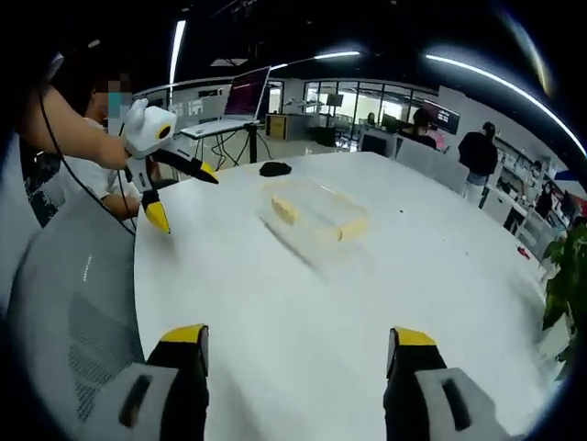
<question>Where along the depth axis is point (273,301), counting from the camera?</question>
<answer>23.6 centimetres.</answer>
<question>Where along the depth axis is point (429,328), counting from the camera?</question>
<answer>19.9 centimetres.</answer>
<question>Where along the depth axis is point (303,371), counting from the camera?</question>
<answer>16.6 centimetres.</answer>
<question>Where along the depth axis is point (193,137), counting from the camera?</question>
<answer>54.5 centimetres.</answer>
